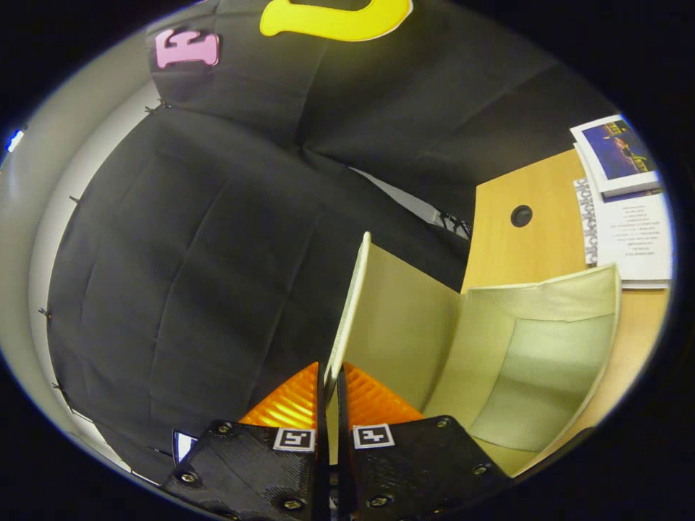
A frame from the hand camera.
What is the Euclidean distance between pixel (242,328) and the wooden table at (531,245) (millimeters)?
Answer: 781
What is the Euclidean distance between pixel (528,252) and pixel (210,352) (millimeters)?
Answer: 891
What is the Euclidean distance between pixel (463,268) and pixel (319,236) (millimeters)?
Answer: 573
What is the Euclidean distance between pixel (424,267) and pixel (253,102) (millimeters)?
Answer: 894
So is the wooden table at (531,245) further from the camera than 700 millimeters, would you say? (Y/N)
Answer: N
Out of pixel (242,328) and pixel (528,252), which is closer in?
Answer: pixel (528,252)
Which is the more faraway one, pixel (253,102) or pixel (463,268)?
Answer: pixel (463,268)
does the camera sit more than 1100 millimeters from pixel (210,352)
(Y/N)
Answer: N
